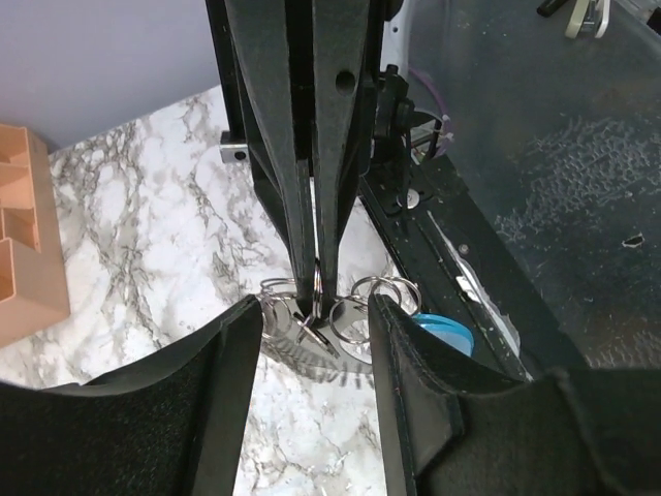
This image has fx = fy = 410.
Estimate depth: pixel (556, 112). 564 mm from the camera.
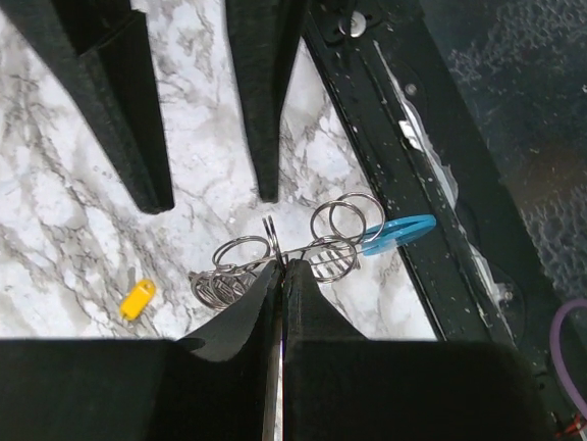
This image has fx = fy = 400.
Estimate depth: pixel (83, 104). 100 mm from the camera.
